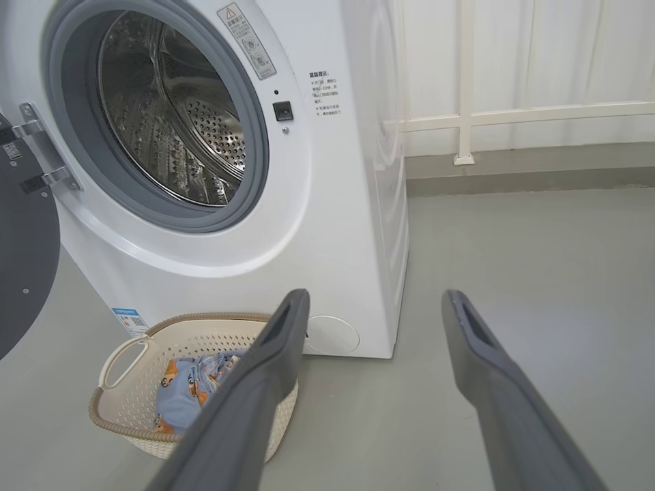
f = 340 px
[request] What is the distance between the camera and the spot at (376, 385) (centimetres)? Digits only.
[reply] 58
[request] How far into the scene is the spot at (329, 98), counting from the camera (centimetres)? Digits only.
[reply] 37
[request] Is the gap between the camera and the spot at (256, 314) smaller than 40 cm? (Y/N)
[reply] N
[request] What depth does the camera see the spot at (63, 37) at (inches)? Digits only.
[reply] 17
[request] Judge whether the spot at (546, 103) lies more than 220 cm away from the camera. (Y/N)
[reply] N
